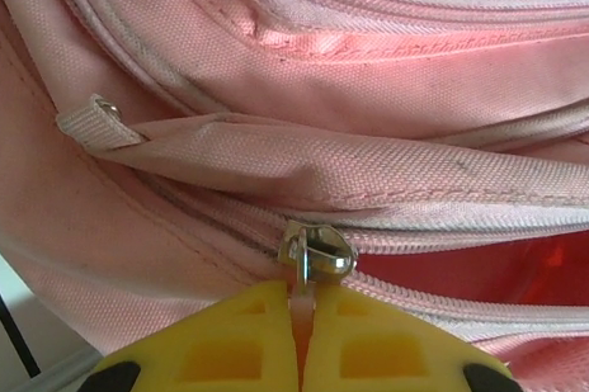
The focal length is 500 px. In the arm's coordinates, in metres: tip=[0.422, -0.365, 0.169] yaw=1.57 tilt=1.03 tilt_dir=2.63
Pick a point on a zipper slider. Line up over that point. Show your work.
Zipper slider: pixel (320, 254)
Spot straight below the gripper: (52, 319)
Error right in the picture ~ -0.002 m
Error up in the picture ~ 0.010 m
Picture right, in the arm's axes = (cos(yaw), sin(yaw)) = (cos(1.57), sin(1.57)) = (0.001, 1.000)
Picture up, in the arm's axes = (-sin(yaw), cos(yaw)) = (-1.000, 0.001)
Move = error right * picture right + error up * picture up = -0.002 * (0.001, 1.000) + 0.010 * (-1.000, 0.001) = (-0.010, -0.002) m
Goal = tip + move = (0.422, -0.365) + (-0.010, -0.002) = (0.412, -0.367) m
Length of the move = sqrt((-0.010)**2 + (-0.002)**2) = 0.010 m
Already lined up (within 0.02 m)? 0.010 < 0.02, so yes
